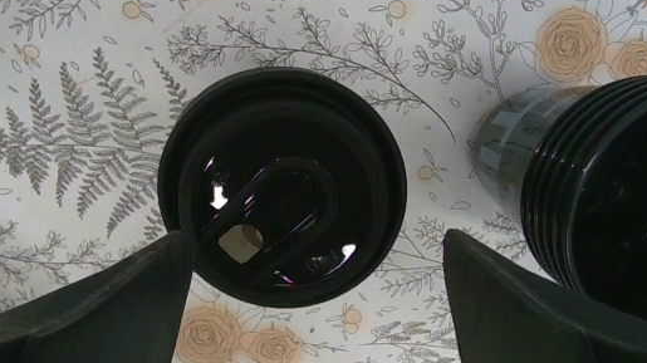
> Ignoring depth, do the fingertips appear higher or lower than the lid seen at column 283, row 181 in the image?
Lower.
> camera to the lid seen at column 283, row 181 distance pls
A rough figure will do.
17cm.
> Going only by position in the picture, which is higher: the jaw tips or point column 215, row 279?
The jaw tips.
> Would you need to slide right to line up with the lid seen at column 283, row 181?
No.
